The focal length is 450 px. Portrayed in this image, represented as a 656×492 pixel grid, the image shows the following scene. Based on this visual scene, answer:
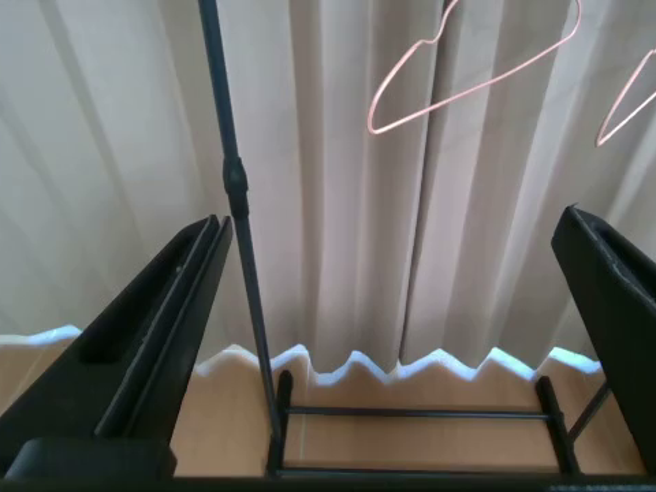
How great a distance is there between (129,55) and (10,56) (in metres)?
0.219

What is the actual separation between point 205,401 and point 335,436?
0.388 m

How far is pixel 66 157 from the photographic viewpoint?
0.967 metres

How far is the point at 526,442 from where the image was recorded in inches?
46.22

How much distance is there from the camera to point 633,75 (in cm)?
74.0

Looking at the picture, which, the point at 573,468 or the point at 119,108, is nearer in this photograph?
the point at 119,108

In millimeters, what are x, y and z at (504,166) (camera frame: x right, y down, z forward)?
(361, -164, 892)

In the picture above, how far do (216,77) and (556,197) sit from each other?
76.8 centimetres

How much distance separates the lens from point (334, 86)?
79.7 cm

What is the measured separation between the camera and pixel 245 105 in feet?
2.749

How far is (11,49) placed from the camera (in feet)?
2.699

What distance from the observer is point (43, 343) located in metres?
1.487

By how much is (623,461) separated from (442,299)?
638 mm

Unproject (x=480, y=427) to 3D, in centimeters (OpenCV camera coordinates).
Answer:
(42.2, 50.1, 121.3)

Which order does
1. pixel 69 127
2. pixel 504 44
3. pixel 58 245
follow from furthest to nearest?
pixel 58 245
pixel 69 127
pixel 504 44

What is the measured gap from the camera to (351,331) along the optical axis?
4.174 feet

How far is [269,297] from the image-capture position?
1.192 m

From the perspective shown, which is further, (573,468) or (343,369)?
(343,369)

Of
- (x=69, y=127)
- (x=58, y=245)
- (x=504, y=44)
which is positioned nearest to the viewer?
(x=504, y=44)

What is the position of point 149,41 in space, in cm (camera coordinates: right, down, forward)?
(-30.3, -34.9, 78.3)

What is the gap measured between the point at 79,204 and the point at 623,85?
114.4 centimetres

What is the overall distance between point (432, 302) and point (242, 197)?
67.8cm

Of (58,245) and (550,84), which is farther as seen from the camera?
(58,245)
